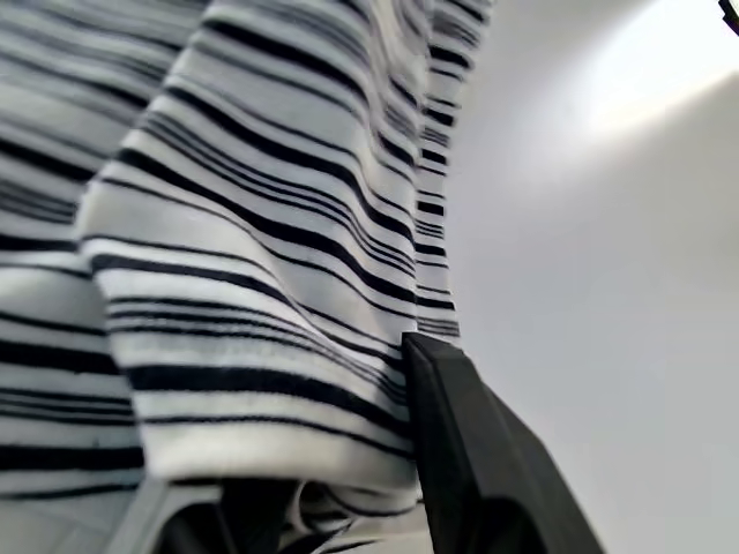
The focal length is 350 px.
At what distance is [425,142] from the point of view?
138 millimetres

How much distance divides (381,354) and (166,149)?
72 millimetres

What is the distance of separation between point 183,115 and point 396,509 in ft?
0.356

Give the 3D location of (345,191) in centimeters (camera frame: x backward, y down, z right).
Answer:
(-10.1, -3.2, -0.6)

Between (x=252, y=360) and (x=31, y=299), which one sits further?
(x=31, y=299)

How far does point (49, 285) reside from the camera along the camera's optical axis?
0.085 m

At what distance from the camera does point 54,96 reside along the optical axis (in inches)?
3.94

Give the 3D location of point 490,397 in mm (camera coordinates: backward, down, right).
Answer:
(-66, 18, 23)

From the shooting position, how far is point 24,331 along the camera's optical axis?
85mm

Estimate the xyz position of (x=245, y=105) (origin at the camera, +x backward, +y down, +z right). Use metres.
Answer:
(-0.093, -0.052, -0.032)

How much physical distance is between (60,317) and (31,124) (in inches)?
2.28

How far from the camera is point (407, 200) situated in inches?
4.85

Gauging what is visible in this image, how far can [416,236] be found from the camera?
122 millimetres

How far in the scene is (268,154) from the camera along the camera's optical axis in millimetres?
95

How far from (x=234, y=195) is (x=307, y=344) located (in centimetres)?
4.5

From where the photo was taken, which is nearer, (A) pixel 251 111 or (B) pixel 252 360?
(B) pixel 252 360

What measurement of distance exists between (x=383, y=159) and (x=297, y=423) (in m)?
0.091

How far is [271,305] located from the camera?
0.229 feet

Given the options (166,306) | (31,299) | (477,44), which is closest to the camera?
(166,306)

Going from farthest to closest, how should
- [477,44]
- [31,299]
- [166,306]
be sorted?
1. [477,44]
2. [31,299]
3. [166,306]

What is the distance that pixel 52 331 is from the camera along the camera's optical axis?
8.7 cm

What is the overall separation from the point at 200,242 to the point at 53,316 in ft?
0.161

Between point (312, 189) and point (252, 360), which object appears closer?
point (252, 360)
